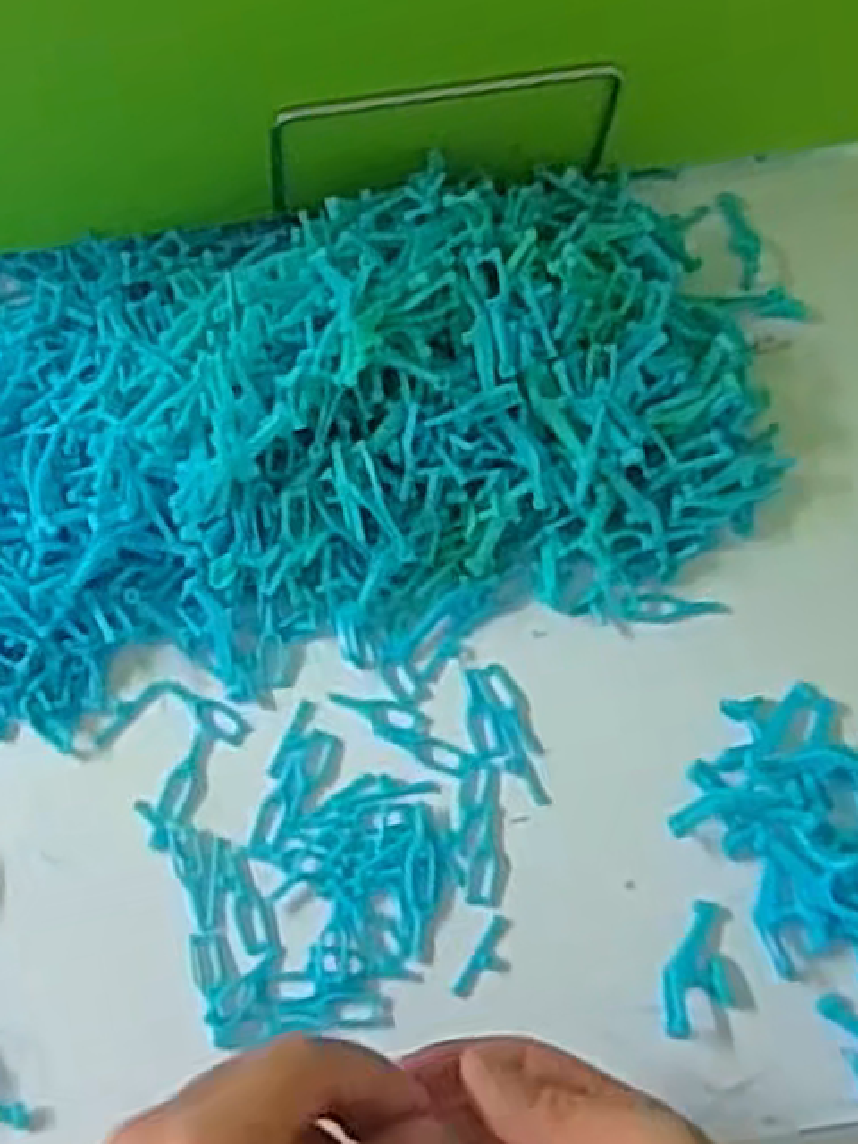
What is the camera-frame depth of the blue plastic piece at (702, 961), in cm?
50.9
